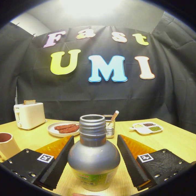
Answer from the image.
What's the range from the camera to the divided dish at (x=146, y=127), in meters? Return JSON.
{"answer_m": 0.403}
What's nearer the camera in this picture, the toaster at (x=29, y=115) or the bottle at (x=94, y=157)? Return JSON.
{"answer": "bottle"}
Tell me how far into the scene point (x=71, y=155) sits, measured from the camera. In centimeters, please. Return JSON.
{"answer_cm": 8.3}
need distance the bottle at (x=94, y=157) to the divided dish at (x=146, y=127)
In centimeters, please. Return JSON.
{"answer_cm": 43.7}
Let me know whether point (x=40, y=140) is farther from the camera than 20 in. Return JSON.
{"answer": false}
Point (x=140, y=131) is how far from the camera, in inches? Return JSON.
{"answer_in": 14.6}
